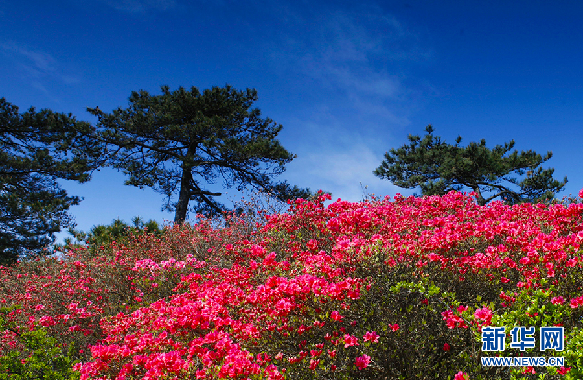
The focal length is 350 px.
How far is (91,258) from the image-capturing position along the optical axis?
352 inches

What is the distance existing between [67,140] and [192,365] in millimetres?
15126

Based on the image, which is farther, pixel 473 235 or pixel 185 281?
pixel 185 281

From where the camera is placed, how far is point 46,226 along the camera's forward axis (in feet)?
47.1

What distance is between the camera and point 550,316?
2.46 metres

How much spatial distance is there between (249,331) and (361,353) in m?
0.89

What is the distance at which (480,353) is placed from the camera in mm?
2496

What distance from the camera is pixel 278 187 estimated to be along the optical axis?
15.2m

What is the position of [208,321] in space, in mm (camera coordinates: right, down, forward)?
(-726, 1158, 3057)

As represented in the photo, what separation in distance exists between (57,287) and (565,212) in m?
7.44

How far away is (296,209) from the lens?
521 cm

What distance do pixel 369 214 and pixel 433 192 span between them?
13.6 metres

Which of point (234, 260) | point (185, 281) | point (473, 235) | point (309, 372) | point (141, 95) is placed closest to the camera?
point (309, 372)

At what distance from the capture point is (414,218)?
539 cm

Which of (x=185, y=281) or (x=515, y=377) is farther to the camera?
(x=185, y=281)

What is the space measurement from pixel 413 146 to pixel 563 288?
17.1m

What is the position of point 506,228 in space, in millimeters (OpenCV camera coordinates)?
(2157, 387, 3494)

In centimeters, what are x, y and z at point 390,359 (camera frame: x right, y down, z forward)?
(78, 134, 274)

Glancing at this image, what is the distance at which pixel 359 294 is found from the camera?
2777 millimetres

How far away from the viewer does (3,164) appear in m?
13.4

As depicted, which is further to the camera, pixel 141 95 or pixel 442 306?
pixel 141 95

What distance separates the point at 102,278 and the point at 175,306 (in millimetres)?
3552

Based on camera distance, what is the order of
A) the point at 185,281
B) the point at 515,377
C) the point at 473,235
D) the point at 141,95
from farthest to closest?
the point at 141,95 → the point at 185,281 → the point at 473,235 → the point at 515,377
